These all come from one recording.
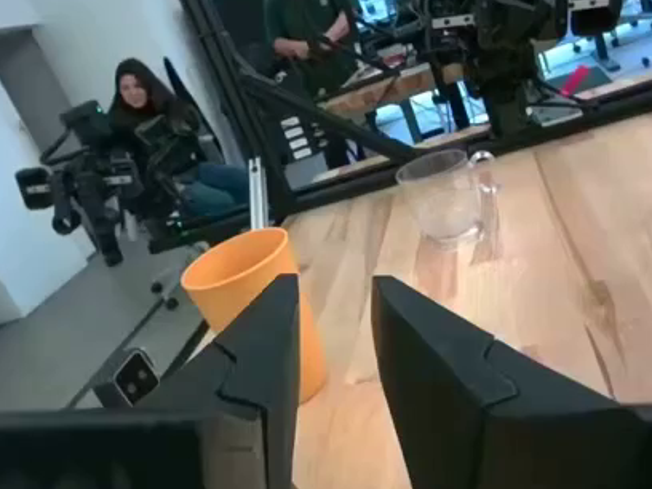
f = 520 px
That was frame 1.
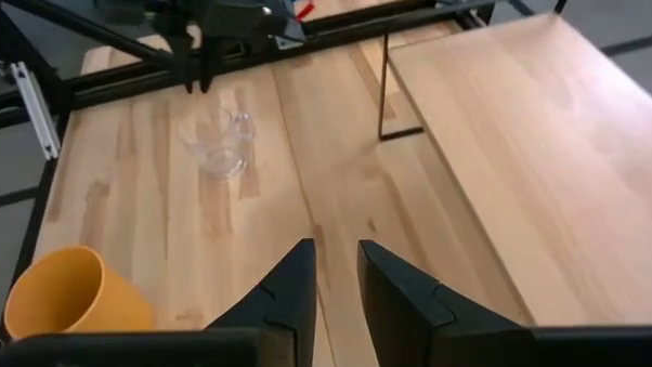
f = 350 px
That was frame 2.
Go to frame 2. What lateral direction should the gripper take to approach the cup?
Left.
